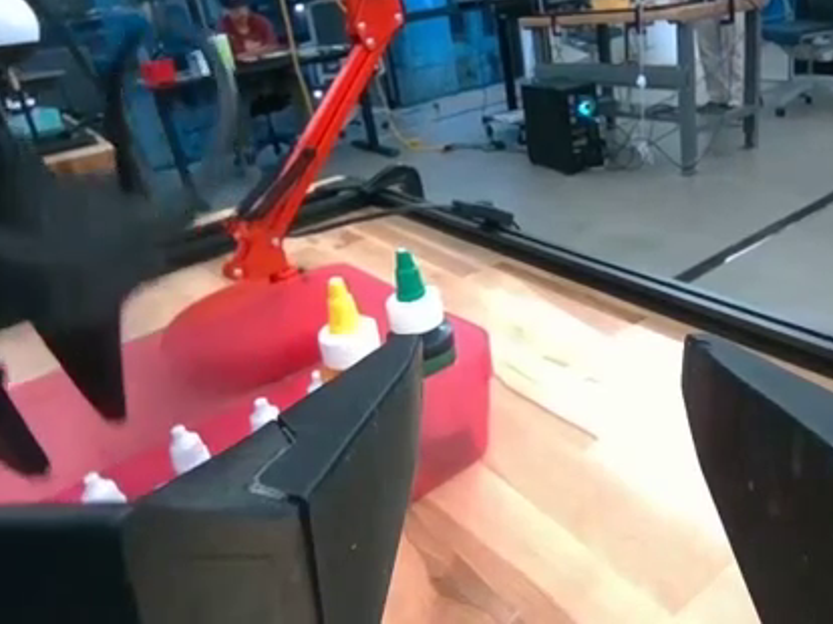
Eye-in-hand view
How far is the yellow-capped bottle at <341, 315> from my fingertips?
209 mm.

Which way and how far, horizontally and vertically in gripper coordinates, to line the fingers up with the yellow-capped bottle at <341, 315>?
Left: 85 mm, then down: 72 mm.

